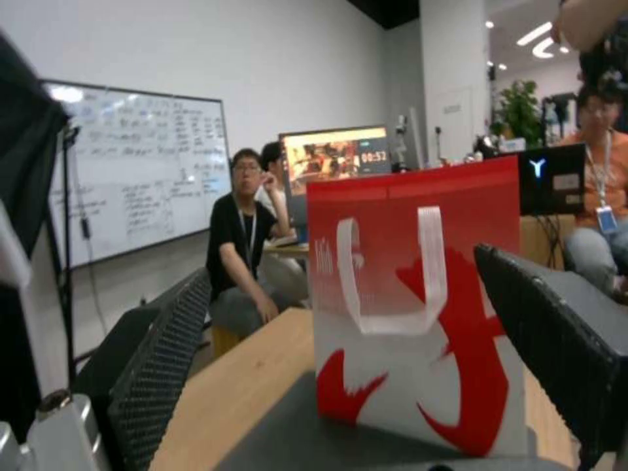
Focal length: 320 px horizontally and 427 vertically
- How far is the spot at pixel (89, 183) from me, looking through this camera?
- The depth is 2.132 m.
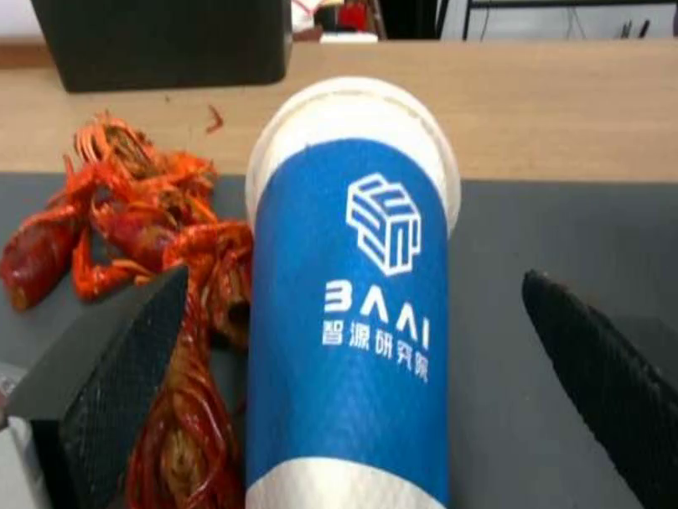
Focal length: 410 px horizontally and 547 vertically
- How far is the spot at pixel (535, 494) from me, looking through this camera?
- The depth is 0.200 m.
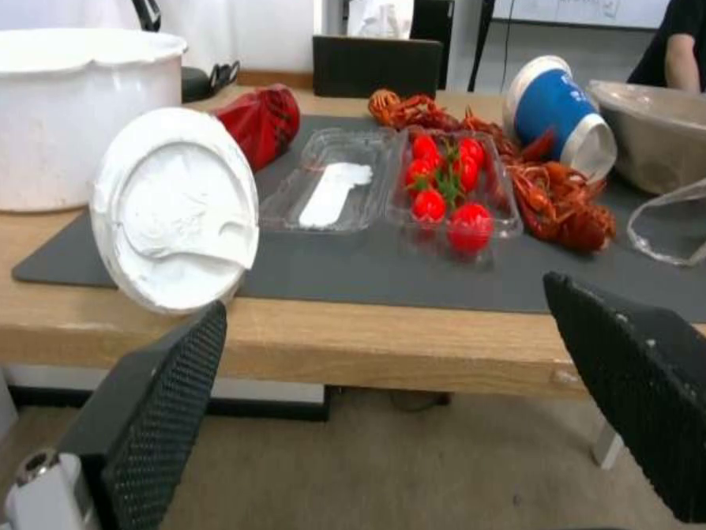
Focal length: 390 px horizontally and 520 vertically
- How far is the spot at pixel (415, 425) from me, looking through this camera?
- The depth is 1.180 m.
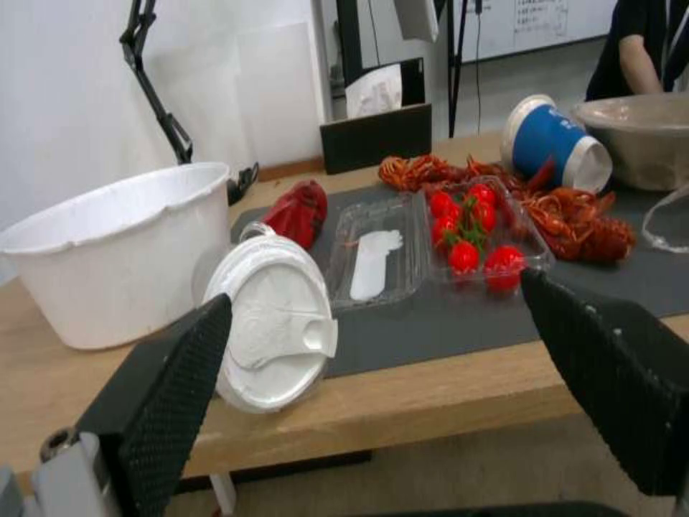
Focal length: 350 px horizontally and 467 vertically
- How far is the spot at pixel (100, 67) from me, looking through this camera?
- The depth is 0.752 m.
